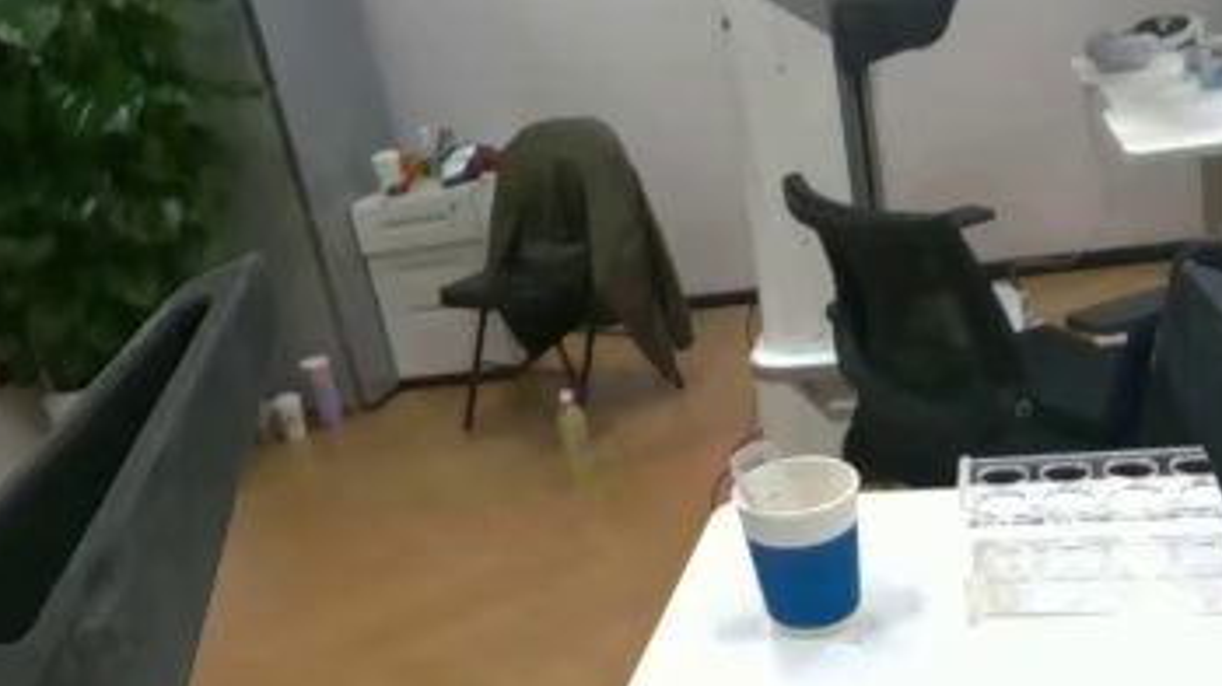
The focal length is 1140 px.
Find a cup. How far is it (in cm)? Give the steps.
Position in the image: (796, 491)
Opposite edges: (793, 460), (800, 628)
Size in the image = √((800 - 793)² + (628 - 460)²) = 168 px
Physical size ≈ 10.4 cm
Depth = focal length · physical size / size in the image = 1140 · 10.4 / 168 = 70.6 cm
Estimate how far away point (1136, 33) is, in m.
2.429
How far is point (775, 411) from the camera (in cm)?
240.1
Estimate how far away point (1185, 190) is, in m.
3.349
